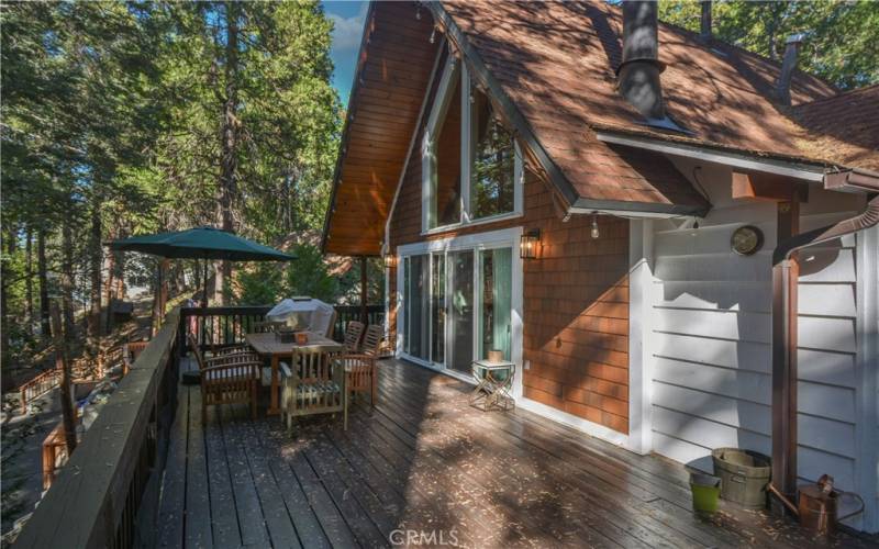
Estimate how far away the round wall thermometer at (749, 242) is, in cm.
341.2
